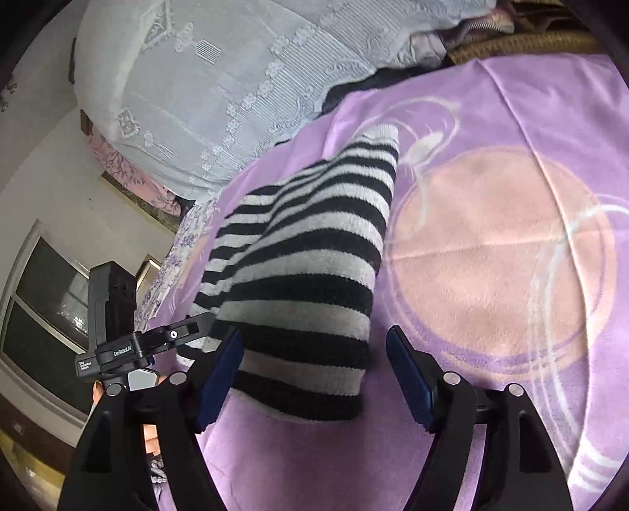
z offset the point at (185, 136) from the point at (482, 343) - 53.7 cm
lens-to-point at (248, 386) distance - 11.5 cm
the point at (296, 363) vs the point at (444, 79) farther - the point at (444, 79)
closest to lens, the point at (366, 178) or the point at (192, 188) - the point at (366, 178)
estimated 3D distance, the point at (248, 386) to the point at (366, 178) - 15.8 cm
